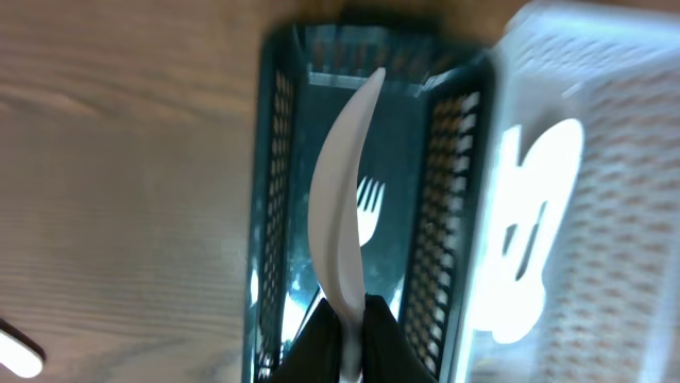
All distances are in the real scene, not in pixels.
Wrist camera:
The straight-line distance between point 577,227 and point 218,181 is 305 mm.
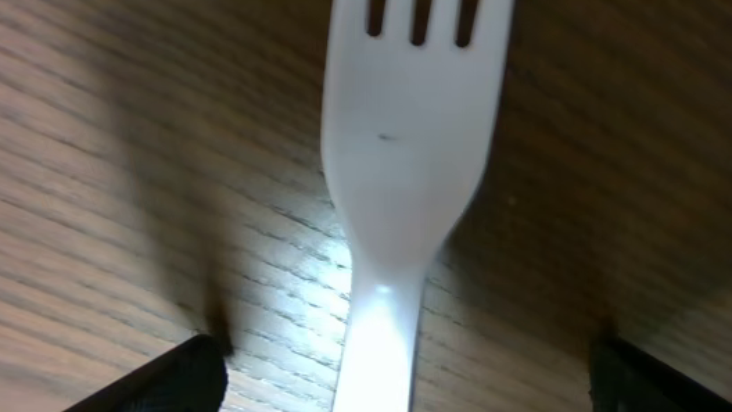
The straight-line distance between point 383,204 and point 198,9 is 41 mm.
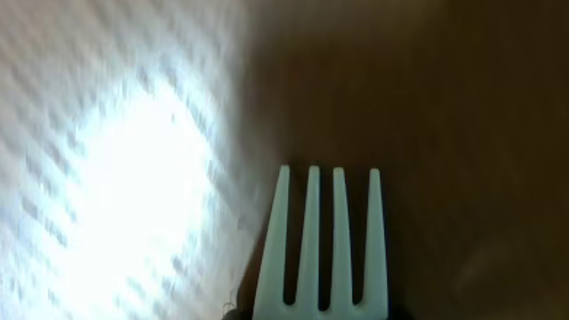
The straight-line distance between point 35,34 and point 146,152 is 25 mm.
